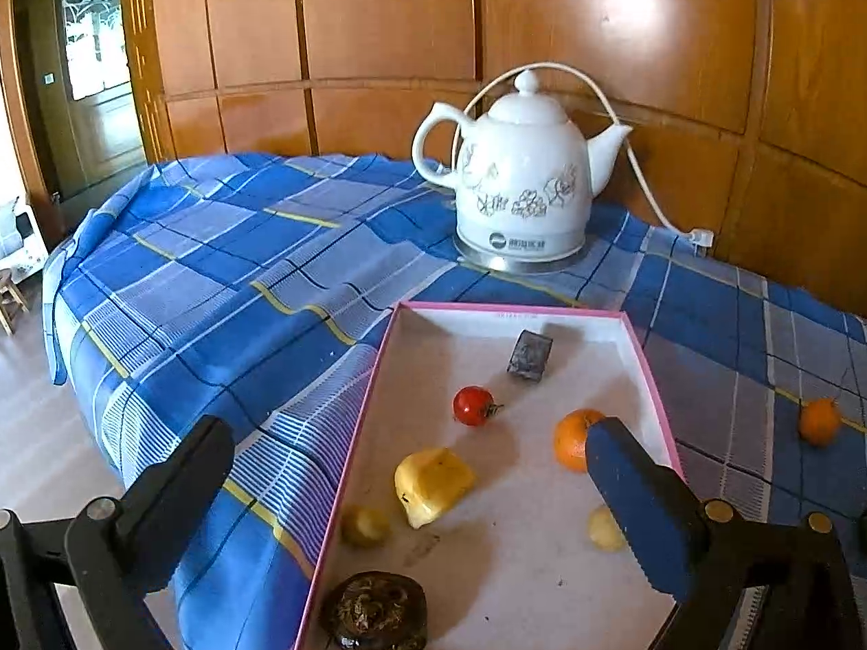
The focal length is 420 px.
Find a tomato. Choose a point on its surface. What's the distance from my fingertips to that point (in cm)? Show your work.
Where the fingertips would meet: pixel (408, 404), depth ≈ 13.1 cm
Tomato: pixel (475, 405), depth ≈ 25.7 cm
Ahead = object depth − fingertip depth = 25.7 − 13.1 = 12.6 cm
Right of the fingertips ≈ 4.2 cm
Down from the fingertips ≈ 3.5 cm
Distance = √(ahead² + right² + down²) = √(12.6² + 4.2² + 3.5²) = 13.7 cm
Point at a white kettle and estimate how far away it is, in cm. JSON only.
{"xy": [524, 182], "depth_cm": 37.9}
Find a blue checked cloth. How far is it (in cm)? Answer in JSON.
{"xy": [192, 284], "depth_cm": 44.5}
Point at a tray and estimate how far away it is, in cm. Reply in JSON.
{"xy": [536, 616], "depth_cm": 15.9}
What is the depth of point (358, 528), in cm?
19.1
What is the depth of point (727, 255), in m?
0.453
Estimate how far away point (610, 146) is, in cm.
38.0
